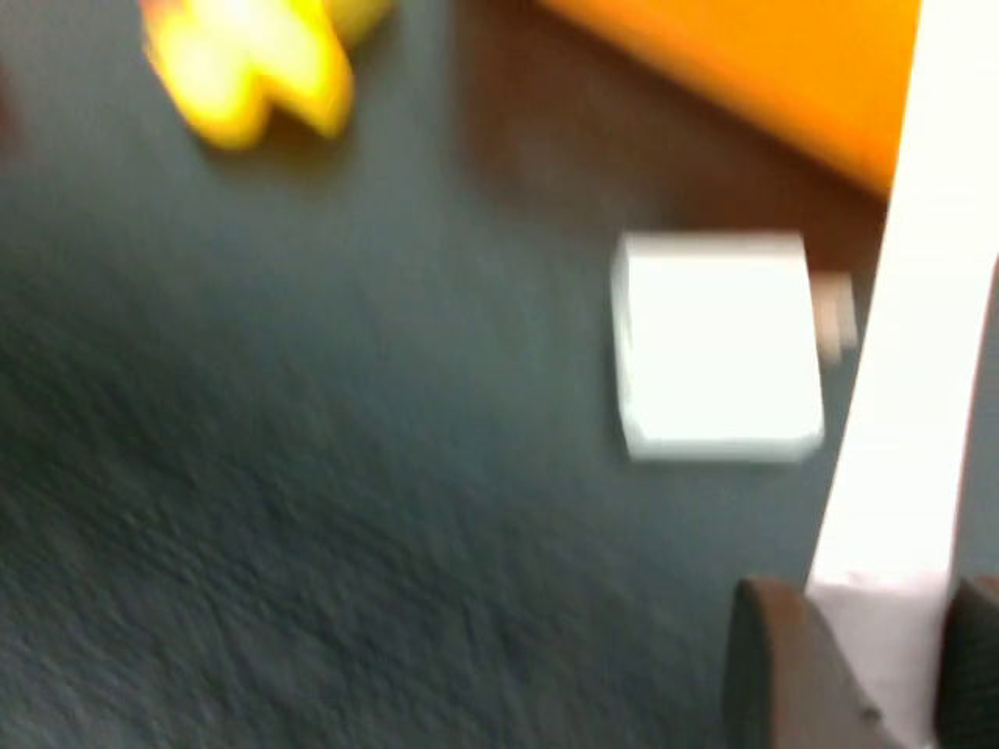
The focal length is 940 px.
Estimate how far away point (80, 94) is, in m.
0.315
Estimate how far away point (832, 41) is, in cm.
29.2
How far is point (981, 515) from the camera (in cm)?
30.2
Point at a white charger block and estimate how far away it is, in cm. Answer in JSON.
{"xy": [720, 383], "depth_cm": 27.6}
